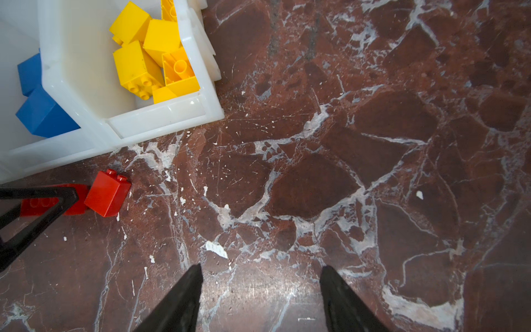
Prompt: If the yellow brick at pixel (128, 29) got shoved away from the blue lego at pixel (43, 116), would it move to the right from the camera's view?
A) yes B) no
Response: A

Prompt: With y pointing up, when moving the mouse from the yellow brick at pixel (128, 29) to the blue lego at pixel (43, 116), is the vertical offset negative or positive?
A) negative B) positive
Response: A

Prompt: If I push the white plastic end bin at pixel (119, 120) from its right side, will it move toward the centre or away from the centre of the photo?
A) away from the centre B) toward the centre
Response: A

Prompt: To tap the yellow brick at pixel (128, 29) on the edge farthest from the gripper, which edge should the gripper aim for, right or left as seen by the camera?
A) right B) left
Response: B

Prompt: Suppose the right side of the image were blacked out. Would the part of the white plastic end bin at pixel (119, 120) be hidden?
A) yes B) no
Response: B

